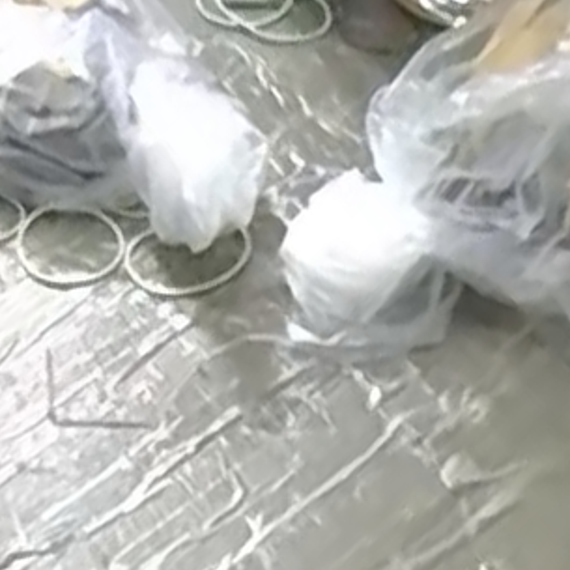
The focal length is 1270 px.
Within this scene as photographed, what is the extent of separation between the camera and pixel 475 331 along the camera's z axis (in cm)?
49.4

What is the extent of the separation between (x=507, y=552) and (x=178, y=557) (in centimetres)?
11.1

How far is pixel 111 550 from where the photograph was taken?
43.4 cm

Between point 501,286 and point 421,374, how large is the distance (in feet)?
0.15

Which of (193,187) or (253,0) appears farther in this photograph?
(253,0)

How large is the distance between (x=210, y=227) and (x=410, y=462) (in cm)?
11.1

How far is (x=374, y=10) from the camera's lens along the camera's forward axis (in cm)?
61.8

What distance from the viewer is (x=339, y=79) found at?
0.59 metres

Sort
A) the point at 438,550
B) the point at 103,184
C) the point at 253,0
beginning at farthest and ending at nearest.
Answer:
the point at 253,0, the point at 103,184, the point at 438,550

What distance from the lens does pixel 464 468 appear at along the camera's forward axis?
18.08 inches

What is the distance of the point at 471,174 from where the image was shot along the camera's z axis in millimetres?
481

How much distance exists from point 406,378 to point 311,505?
0.06 metres

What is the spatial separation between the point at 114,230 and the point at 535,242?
0.17 metres

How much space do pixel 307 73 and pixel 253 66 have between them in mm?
26

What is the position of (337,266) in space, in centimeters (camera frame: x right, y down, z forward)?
(2.0, -0.7, 48.4)

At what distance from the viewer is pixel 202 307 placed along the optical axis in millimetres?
499

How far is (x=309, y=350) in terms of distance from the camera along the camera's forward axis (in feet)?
1.59

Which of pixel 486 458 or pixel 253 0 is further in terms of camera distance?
pixel 253 0

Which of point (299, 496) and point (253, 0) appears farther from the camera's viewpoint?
point (253, 0)

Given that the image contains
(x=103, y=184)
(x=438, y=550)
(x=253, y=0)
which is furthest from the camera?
(x=253, y=0)

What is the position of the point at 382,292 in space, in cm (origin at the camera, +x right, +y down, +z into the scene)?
(3.7, 0.3, 48.2)

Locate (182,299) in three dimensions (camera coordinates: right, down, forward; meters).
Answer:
(-0.040, 0.006, 0.500)

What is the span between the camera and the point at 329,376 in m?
0.48
